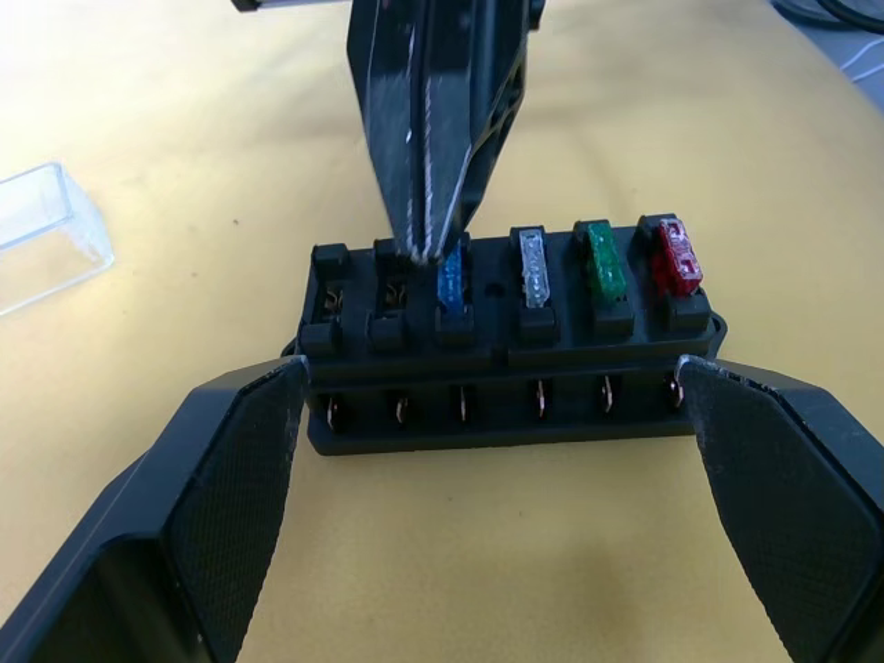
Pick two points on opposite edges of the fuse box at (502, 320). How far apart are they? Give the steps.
Physical size ≈ 4.9 cm
Opposite edges: (495, 238), (514, 444)
Size in pixels = sqrt((514 - 495)^2 + (444 - 238)^2) = 207 px
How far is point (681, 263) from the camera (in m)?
0.115
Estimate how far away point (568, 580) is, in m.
0.110
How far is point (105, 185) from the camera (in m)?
0.209
